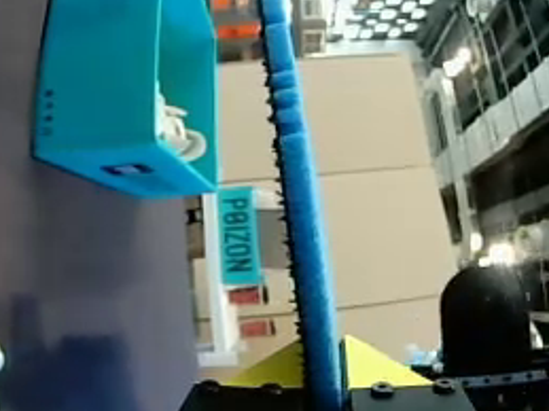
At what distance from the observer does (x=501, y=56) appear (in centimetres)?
715.8

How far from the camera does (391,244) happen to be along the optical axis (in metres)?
2.380

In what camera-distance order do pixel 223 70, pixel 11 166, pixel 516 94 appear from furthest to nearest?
pixel 516 94 → pixel 223 70 → pixel 11 166

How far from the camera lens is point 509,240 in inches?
285.10

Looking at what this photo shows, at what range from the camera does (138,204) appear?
74.3cm

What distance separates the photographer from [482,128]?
766.6cm

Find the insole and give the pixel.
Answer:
(297, 179)

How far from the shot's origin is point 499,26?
7091 mm

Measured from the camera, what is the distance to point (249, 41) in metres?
4.176

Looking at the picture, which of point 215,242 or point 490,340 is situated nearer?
point 490,340

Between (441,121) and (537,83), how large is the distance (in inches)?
102.33

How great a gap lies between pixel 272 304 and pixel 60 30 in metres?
1.873

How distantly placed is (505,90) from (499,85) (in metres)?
0.200

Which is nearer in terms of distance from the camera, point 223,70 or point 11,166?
point 11,166

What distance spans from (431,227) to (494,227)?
6.230 meters

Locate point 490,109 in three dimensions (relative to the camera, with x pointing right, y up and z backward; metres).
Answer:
(3.943, 1.742, -7.400)

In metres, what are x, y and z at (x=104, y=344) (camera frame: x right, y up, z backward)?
(-0.226, -0.184, -0.543)

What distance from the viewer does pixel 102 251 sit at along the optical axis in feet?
1.907
